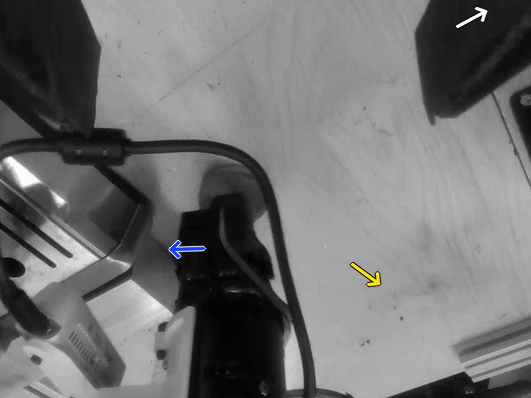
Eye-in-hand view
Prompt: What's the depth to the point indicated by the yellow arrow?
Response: Somewhere near 18 in.

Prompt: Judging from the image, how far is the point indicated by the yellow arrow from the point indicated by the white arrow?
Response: About 15 in apart.

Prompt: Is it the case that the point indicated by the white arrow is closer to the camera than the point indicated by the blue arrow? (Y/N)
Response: Y

